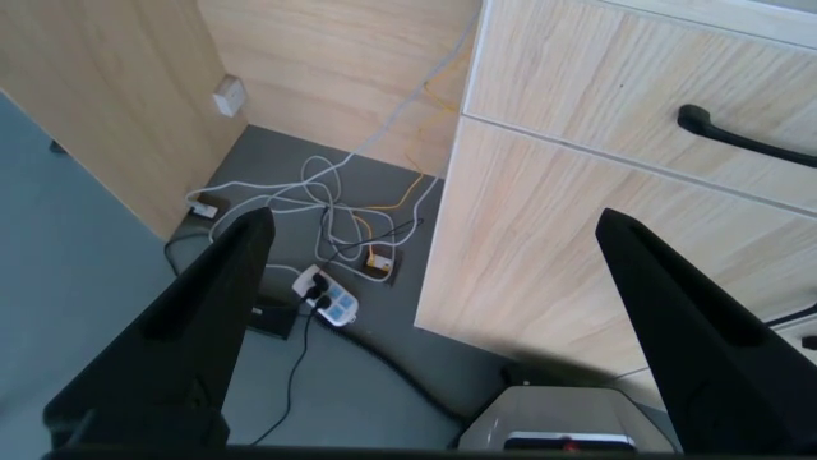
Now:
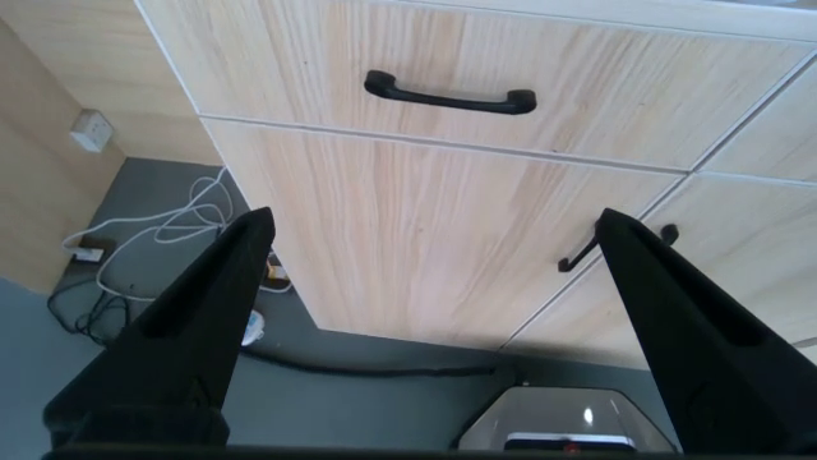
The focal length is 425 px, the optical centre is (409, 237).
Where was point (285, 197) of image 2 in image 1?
[489, 201]
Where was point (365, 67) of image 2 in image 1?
[685, 99]
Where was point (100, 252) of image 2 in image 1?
[214, 210]
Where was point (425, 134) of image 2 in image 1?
[695, 172]
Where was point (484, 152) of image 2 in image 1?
[747, 200]
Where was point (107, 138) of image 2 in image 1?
[240, 104]
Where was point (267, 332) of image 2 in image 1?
[359, 318]
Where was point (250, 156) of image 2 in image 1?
[485, 160]
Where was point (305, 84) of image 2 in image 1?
[603, 105]
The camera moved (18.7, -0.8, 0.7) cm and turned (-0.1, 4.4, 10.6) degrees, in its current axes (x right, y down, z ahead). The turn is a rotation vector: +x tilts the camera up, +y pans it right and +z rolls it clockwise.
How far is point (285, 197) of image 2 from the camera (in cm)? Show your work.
Match in image 1: (489, 201)
Lens distortion: small
With the camera's turn undone = (489, 201) rotated by (0.1, -4.4, -10.6) degrees = (448, 190)
Parallax in x = 448 − 285 = 163 px
Pixels from centre = 448 − 409 = 39 px
Depth = (focal length × move right − pixels from centre × move ahead) / parallax = (425 × 18.7 − 39 × 0.7) / 163 = (7947.5 − 27.3) / 163 = 7920.2 / 163 = 48.6 cm
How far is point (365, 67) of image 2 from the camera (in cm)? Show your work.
Match in image 1: (685, 99)
Lens distortion: small
With the camera's turn undone = (685, 99) rotated by (0.1, -4.4, -10.6) degrees = (613, 61)
Parallax in x = 613 − 365 = 248 px
Pixels from centre = 613 − 409 = 204 px
Depth = (focal length × move right − pixels from centre × move ahead) / parallax = (425 × 18.7 − 204 × 0.7) / 248 = (7947.5 − 142.8) / 248 = 7804.7 / 248 = 31.5 cm
